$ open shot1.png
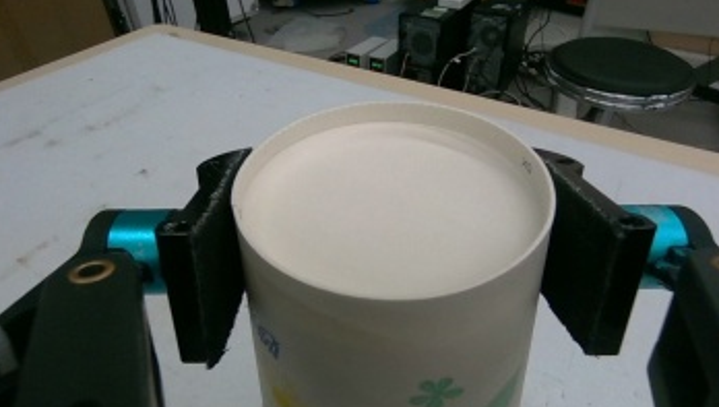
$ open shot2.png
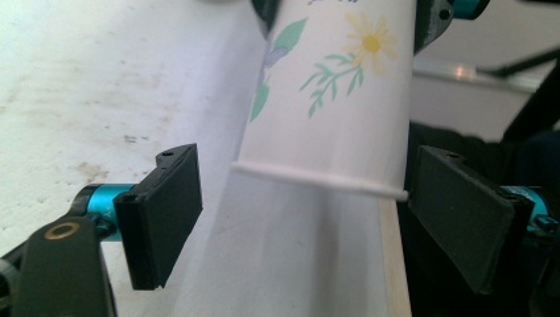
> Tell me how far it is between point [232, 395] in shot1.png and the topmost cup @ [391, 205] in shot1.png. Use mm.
Estimated: 202 mm.
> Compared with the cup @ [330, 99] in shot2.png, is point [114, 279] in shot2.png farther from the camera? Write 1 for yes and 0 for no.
1
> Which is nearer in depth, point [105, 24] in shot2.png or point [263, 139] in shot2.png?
The nearer one is point [263, 139] in shot2.png.
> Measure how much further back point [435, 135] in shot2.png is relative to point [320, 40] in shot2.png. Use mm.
My estimate is 226 mm.
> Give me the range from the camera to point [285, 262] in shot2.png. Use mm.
I'd say 152 mm.
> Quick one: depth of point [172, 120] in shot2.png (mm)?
I'd say 202 mm.
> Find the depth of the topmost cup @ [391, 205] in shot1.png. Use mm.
Around 85 mm.
